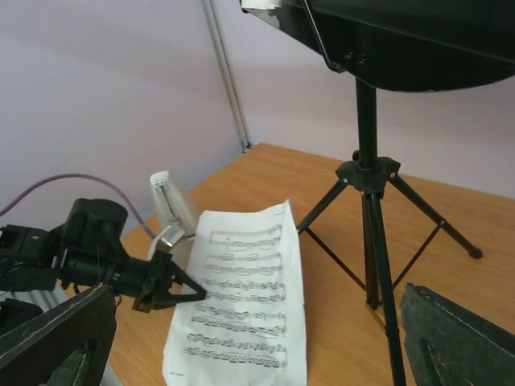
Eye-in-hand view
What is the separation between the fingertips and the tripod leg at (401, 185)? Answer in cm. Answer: 33.2 cm.
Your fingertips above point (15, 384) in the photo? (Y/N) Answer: Y.
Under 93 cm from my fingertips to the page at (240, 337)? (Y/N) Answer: Y.
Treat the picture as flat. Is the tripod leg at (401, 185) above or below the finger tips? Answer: Above.
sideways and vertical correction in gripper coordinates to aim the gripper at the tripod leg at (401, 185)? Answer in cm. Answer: Right by 17.1 cm, down by 8.6 cm.
